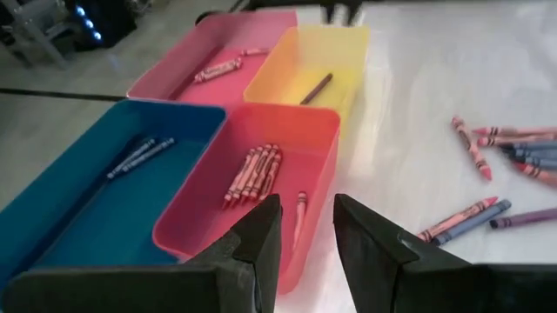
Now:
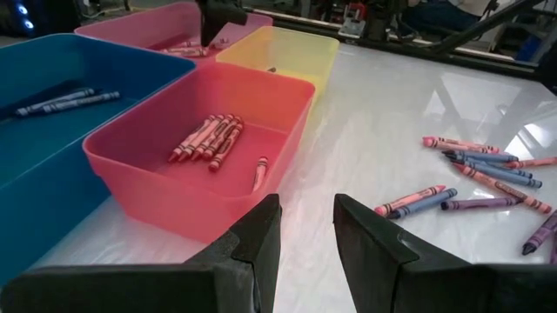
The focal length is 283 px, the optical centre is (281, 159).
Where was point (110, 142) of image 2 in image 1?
[172, 221]
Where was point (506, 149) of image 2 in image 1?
out of view
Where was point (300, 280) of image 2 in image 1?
out of view
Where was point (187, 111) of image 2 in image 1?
[229, 157]
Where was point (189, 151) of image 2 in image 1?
[237, 196]
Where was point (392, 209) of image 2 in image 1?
[431, 237]
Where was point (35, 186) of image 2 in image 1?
hidden
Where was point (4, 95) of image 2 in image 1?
[96, 166]
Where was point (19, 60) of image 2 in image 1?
[97, 137]
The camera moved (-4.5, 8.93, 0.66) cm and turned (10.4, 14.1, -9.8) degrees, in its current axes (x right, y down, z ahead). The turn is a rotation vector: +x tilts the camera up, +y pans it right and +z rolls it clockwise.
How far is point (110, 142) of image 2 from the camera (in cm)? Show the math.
In image 1: (172, 221)
Lens distortion: small
Without the rotation = (172, 221) rotated by (-10.4, -14.1, 9.8) degrees = (55, 261)
Disparity in y = 261 - 142 = 119 px
Pixels from centre = 261 - 159 = 102 px
Depth = (focal length * move down - pixels from centre * move ahead) / disparity = (283 * 8.93 - 102 * 0.66) / 119 = (2527.19 - 67.32) / 119 = 2459.87 / 119 = 20.7 cm
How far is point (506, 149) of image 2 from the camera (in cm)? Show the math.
In image 1: out of view, so can't triangulate
Estimated depth ~ 37.1 cm
